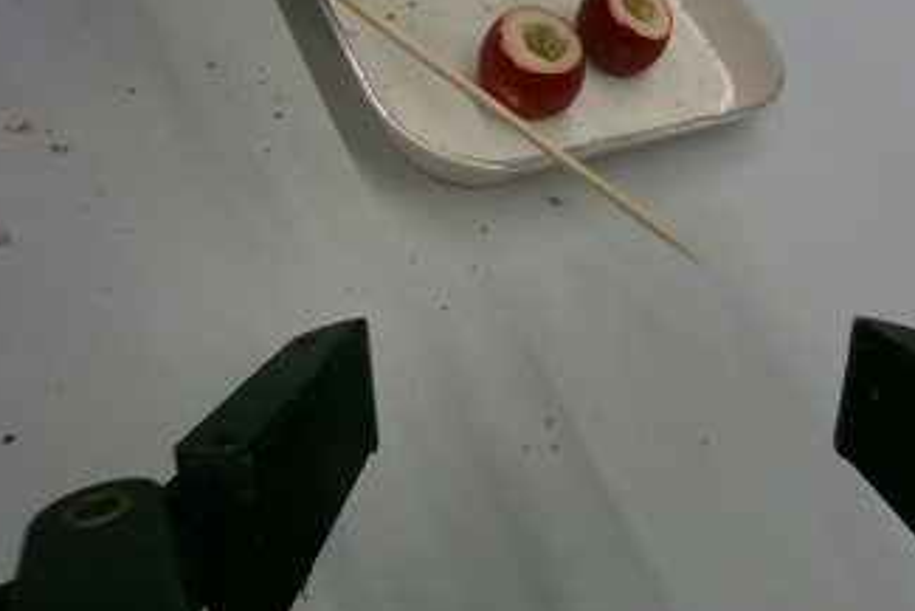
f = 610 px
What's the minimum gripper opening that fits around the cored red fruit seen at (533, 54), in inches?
Roughly 1.1 inches
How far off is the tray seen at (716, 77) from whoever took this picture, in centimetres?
Roughly 22.5 centimetres
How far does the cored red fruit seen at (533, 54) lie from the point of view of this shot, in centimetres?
Roughly 16.9 centimetres
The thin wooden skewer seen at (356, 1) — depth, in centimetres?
Roughly 18.0 centimetres
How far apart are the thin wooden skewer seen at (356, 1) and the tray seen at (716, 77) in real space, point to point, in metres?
Roughly 0.127 metres
